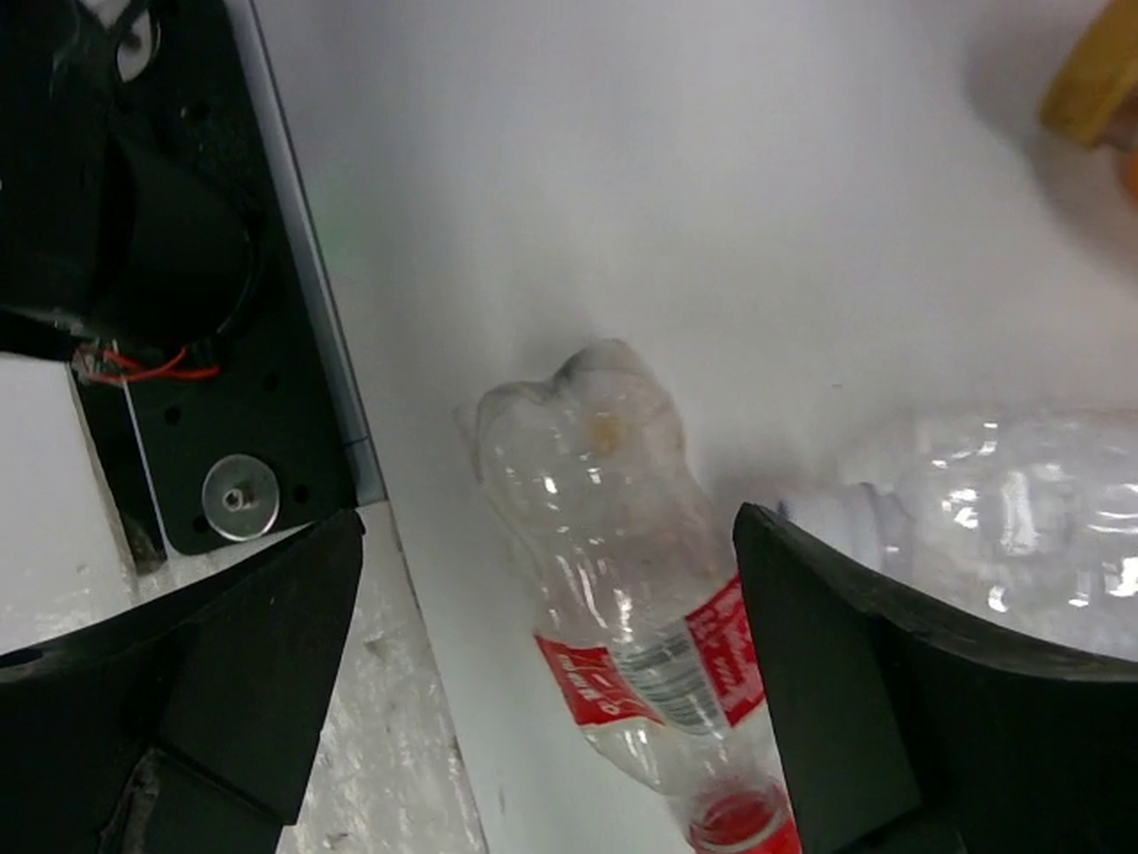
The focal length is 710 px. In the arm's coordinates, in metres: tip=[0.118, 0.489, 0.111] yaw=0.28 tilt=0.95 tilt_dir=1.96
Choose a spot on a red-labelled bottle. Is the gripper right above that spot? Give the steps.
Red-labelled bottle: pixel (621, 534)
Going straight down, the gripper lands at: (567, 517)
Offset right in the picture ~ 0.013 m
Offset up in the picture ~ -0.004 m
Picture right, in the arm's axes = (cos(yaw), sin(yaw)) = (cos(0.28), sin(0.28)) = (0.961, 0.276)
Picture up, in the arm's axes = (-sin(yaw), cos(yaw)) = (-0.276, 0.961)
Move = offset right * picture right + offset up * picture up = 0.013 * (0.961, 0.276) + (-0.004) * (-0.276, 0.961) = (0.014, 0.000) m
New position = tip + move = (0.118, 0.489) + (0.014, 0.000) = (0.132, 0.489) m
Distance to move = sqrt(0.014**2 + 0.000**2) = 0.014 m
Lined up (within 0.02 m)? 0.014 < 0.02, so yes
